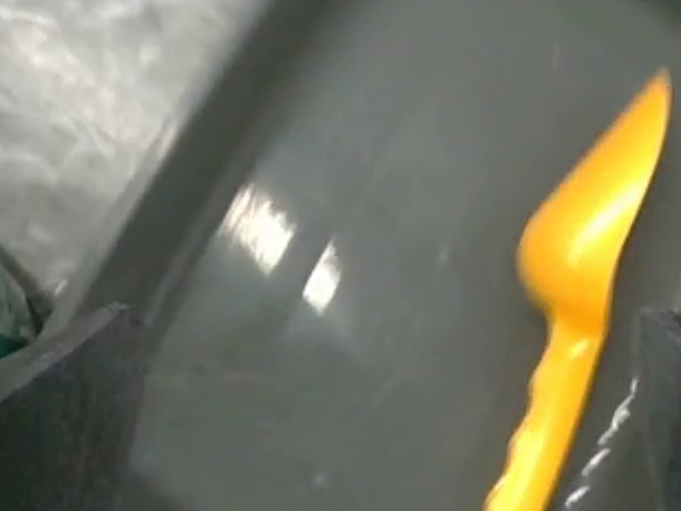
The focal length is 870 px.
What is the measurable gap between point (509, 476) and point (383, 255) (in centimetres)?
11.6

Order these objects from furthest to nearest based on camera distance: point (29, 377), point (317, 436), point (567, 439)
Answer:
point (317, 436), point (567, 439), point (29, 377)

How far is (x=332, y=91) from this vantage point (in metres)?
0.426

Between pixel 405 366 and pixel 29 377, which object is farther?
pixel 405 366

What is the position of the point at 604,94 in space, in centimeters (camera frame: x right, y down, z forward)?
(13.3, -8.1, 42.4)

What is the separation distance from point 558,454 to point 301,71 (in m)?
0.214

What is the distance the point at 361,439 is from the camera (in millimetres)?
407

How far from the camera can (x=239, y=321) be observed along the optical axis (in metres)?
0.413

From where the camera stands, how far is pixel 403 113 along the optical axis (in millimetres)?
424

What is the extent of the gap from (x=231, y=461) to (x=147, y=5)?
223 millimetres

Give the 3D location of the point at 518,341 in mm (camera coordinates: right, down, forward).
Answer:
(85, 41, 411)

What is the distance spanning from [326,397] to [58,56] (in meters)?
0.208

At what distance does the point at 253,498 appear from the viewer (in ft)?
1.323

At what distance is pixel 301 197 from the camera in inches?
16.53

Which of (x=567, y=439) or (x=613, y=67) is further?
(x=613, y=67)

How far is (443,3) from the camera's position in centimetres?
43.0

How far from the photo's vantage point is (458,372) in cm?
41.0

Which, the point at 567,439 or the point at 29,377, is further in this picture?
the point at 567,439

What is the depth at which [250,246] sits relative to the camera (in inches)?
16.42

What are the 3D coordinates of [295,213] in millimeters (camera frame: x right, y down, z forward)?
(-21, -20, 419)

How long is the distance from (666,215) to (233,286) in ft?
0.702

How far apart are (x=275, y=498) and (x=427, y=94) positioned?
204 millimetres

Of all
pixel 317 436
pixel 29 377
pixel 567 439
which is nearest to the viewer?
pixel 29 377
